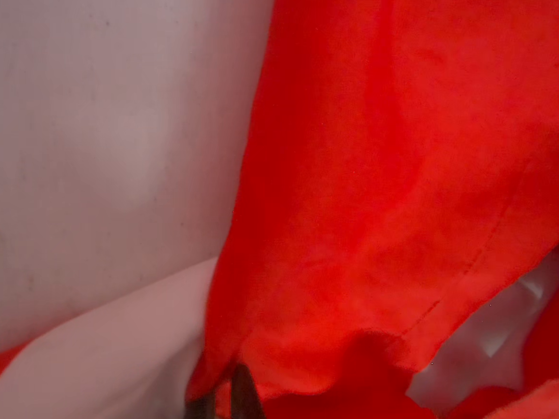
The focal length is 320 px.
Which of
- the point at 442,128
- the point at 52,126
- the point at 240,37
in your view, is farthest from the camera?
the point at 442,128

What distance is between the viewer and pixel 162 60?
76mm

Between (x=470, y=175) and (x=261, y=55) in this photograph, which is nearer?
(x=261, y=55)

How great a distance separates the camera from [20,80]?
0.060 m

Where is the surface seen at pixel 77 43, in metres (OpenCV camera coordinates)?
(-0.046, -0.036, 0.065)

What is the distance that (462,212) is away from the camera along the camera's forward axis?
12.4cm

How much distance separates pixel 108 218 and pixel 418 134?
0.297ft

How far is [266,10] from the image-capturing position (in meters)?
0.088

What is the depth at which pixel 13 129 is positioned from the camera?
0.200 feet

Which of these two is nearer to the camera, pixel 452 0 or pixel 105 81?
pixel 105 81

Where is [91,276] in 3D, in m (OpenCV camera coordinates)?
(-0.048, 0.016, 0.075)

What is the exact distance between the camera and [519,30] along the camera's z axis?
0.365 feet

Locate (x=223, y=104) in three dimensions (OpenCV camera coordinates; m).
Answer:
(-0.016, -0.027, 0.087)

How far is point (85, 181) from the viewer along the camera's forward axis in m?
0.071

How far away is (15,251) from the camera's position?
0.065m

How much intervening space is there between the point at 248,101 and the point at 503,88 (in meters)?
0.082

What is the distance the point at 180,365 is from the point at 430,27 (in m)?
0.112

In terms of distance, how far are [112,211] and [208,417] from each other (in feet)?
0.171

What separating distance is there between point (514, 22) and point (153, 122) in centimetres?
11.0

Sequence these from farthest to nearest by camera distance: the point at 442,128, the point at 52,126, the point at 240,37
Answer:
the point at 442,128, the point at 240,37, the point at 52,126

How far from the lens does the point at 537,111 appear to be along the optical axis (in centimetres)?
12.5

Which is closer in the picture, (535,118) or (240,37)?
(240,37)
